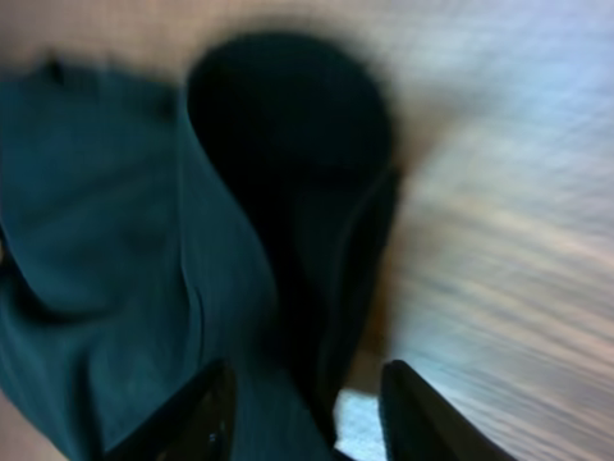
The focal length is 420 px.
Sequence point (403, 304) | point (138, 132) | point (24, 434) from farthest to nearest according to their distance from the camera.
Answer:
point (24, 434) → point (138, 132) → point (403, 304)

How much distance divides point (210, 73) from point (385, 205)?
0.110m

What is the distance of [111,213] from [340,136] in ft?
0.434

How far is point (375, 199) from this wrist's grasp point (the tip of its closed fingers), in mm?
113

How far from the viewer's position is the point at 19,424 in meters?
0.294

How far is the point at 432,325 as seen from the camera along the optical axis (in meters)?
0.197

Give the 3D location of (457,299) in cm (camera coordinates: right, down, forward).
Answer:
(7.0, 3.2, 19.2)

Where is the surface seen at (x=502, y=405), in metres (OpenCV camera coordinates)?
(0.091, 0.082, 0.193)

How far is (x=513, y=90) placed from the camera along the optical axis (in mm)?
173

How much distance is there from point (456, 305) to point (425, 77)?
0.104 m

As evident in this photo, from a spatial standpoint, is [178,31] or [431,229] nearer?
[431,229]

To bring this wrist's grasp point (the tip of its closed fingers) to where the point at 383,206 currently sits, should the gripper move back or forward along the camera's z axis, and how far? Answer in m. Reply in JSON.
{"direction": "forward", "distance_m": 0.098}

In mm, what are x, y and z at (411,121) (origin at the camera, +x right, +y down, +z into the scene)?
(47, -49, 186)

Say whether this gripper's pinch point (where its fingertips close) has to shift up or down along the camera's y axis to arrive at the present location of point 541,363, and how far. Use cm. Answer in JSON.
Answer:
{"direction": "down", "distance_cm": 2.5}

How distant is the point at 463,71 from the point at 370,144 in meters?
0.050

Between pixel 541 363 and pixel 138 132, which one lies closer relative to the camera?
pixel 541 363

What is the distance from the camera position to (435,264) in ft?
0.632

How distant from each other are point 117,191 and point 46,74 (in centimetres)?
8.4

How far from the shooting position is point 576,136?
16.9 cm

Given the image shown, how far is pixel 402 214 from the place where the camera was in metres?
0.194

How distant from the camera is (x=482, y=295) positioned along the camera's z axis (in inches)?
7.42

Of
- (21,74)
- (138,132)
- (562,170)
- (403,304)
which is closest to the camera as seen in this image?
(562,170)

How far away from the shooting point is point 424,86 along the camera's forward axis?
183 mm

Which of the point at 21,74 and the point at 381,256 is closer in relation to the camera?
the point at 381,256

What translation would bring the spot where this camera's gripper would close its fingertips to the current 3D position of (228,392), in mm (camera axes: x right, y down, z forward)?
(-18, 3, 0)

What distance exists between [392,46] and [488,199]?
3.14 inches

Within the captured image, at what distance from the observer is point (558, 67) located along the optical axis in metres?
0.167
